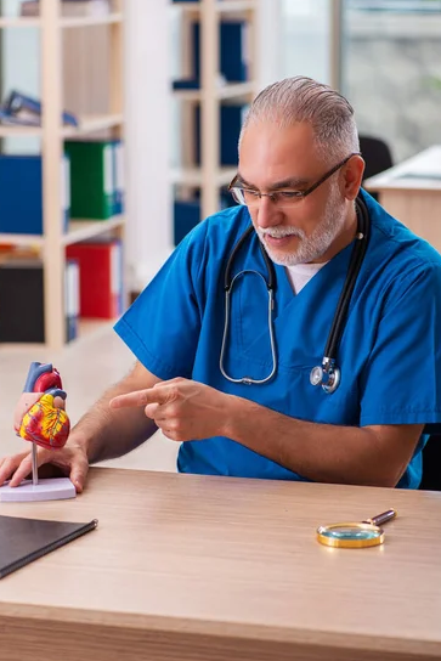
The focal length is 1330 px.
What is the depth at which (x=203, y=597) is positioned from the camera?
141 centimetres

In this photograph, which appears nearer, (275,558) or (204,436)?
(275,558)

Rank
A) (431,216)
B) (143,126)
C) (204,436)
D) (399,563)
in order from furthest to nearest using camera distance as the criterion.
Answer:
(143,126)
(431,216)
(204,436)
(399,563)

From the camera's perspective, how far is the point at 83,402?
15.0 feet

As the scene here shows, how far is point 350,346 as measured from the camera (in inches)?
77.4

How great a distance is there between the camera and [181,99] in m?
6.97

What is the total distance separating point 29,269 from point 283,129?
3594 mm

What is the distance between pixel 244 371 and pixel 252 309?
0.10m

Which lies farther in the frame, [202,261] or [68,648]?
[202,261]

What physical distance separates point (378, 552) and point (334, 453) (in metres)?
0.36

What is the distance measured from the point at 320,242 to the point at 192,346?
314 mm

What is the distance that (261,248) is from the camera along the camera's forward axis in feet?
6.92

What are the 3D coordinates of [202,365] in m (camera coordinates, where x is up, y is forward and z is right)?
(-0.06, 2.11, -0.03)

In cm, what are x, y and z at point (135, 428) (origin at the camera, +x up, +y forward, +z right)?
(-16, 212, -14)

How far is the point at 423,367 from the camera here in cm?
192

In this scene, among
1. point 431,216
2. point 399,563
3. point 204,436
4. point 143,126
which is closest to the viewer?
point 399,563

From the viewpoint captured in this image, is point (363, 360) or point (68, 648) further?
point (363, 360)

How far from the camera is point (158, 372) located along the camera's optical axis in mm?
2158

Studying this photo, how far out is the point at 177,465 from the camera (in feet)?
7.11

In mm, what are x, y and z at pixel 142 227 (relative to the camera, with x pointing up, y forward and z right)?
(502, 6510, -381)

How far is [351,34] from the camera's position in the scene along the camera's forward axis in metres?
7.89

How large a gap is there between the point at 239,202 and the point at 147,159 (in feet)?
14.8

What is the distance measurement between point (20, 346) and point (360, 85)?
10.9ft
